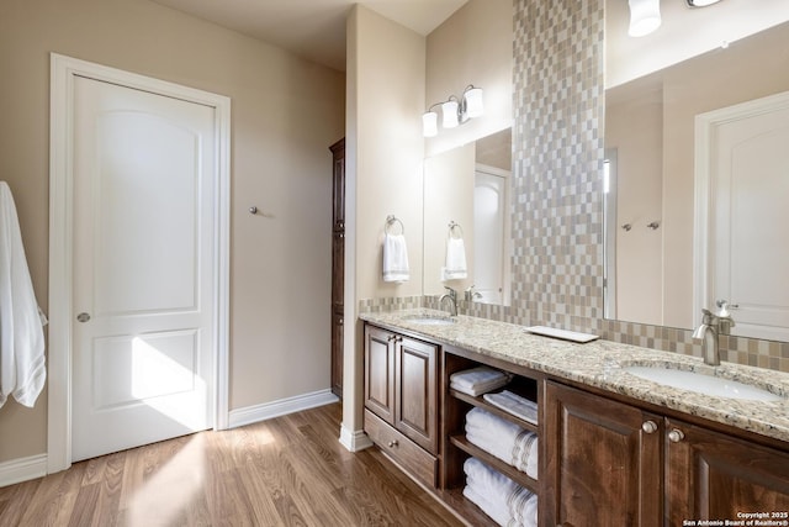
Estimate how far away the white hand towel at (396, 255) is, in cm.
238.9
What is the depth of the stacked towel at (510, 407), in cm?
147.5
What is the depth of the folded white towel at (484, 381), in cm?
165.4
